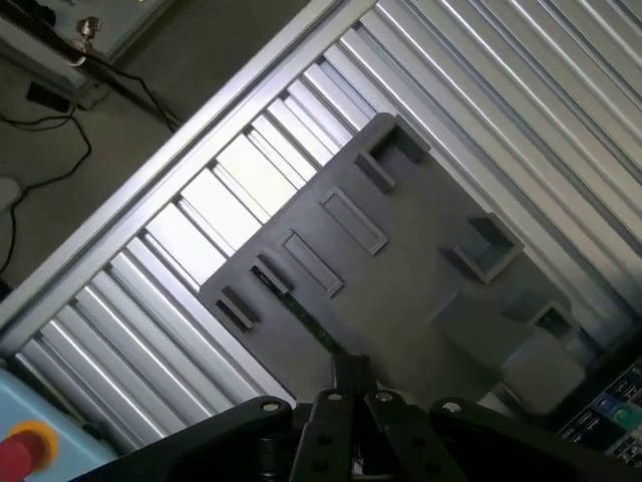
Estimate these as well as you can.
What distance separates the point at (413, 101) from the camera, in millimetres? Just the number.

313

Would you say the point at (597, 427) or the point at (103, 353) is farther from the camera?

point at (103, 353)

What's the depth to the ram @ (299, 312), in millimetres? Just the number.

300

